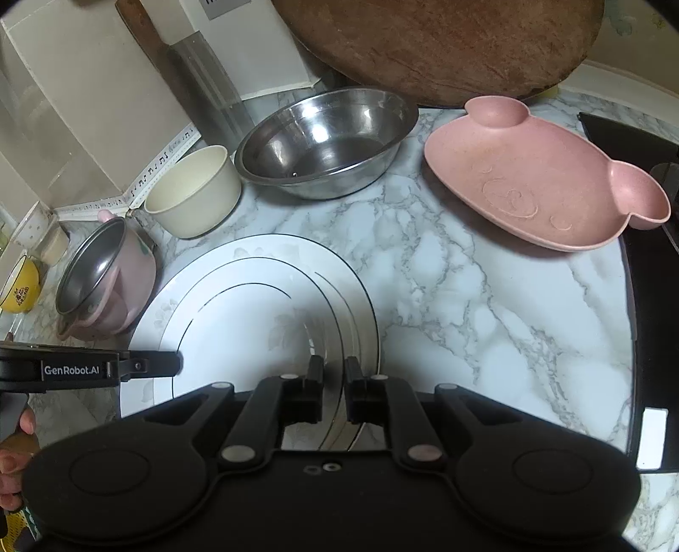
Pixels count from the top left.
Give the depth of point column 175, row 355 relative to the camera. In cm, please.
Maybe 19.6 cm.
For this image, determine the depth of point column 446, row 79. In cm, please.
Approximately 29.9 cm.
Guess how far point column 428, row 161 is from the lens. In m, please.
It's roughly 0.242 m from the lens.
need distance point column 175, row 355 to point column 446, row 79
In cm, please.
Close to 39.6 cm.
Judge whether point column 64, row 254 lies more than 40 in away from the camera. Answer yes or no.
No
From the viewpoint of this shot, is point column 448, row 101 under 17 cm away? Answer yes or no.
No
